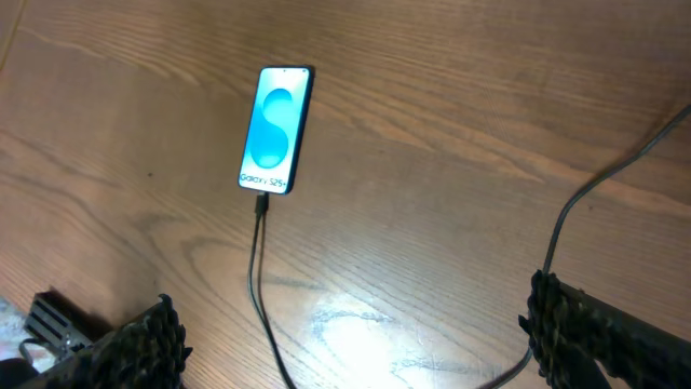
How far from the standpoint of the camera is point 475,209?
345 millimetres

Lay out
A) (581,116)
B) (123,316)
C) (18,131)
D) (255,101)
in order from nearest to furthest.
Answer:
(581,116)
(255,101)
(123,316)
(18,131)

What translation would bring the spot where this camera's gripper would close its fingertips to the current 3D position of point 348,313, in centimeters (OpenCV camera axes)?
(0.7, 9.6, 28.4)

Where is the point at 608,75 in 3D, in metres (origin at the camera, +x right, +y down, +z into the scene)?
(0.244, -0.108, 0.318)

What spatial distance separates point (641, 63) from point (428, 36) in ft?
0.645

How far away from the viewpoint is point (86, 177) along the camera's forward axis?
559 mm

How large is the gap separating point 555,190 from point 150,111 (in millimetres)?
539

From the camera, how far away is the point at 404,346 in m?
0.354

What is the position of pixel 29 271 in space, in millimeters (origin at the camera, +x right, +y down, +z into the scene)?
(-525, 132, 582)

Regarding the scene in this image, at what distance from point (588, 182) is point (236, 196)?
38.3cm

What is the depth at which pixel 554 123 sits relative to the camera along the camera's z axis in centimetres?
32.9

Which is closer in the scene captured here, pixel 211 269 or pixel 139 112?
pixel 211 269

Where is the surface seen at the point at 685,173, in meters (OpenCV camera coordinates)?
(0.287, -0.016, 0.290)

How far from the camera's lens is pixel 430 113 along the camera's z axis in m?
0.372

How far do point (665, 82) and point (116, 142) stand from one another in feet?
2.229

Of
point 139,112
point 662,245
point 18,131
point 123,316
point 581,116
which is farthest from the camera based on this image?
point 18,131

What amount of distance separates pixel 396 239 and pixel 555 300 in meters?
0.289

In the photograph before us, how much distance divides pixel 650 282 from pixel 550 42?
0.764 ft

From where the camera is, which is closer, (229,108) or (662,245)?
(662,245)

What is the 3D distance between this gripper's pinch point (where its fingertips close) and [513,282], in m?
0.285

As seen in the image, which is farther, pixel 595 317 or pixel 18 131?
pixel 18 131

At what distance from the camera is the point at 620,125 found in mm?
310

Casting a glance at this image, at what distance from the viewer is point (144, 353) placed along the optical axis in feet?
0.245

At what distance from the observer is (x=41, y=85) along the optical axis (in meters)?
0.632

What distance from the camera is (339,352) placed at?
0.377 m

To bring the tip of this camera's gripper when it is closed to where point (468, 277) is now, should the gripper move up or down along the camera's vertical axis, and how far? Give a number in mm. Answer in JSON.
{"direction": "down", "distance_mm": 47}

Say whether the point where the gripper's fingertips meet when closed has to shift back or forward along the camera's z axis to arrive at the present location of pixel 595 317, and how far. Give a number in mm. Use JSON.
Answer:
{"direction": "back", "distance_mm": 24}
